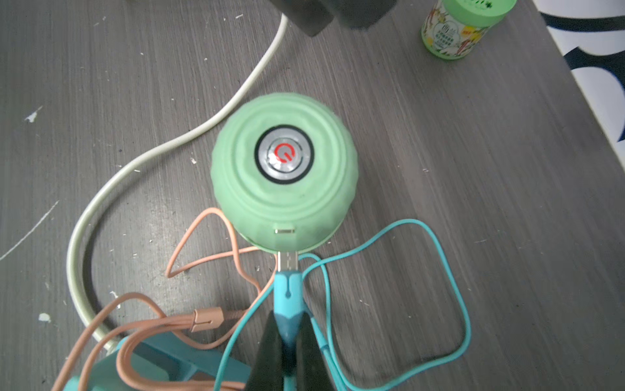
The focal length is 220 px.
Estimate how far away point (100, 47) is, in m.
0.247
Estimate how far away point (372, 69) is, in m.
0.247
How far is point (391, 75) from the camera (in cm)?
24.7
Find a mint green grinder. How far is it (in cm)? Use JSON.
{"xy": [285, 160], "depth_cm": 10.3}
